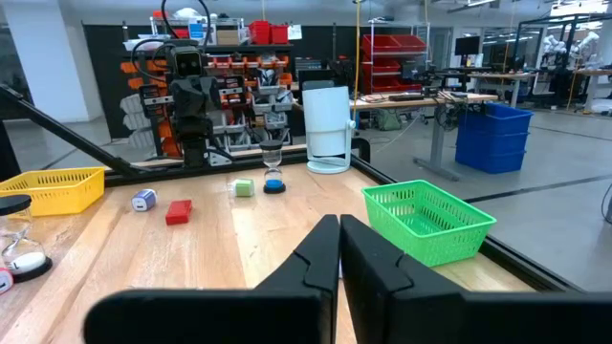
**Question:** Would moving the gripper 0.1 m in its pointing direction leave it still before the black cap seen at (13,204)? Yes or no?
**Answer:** yes

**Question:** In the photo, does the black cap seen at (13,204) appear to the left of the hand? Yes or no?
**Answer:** yes

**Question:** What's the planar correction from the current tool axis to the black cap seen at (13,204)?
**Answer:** 0.350 m left; 0.101 m down

